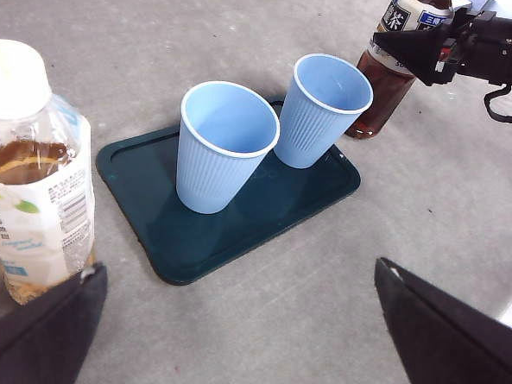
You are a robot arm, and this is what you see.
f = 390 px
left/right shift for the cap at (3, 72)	9.5 cm left
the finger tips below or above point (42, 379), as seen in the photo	above
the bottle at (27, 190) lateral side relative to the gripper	left
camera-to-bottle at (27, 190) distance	17.6 cm
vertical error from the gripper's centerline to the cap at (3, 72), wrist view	5.5 cm up
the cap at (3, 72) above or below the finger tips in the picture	above
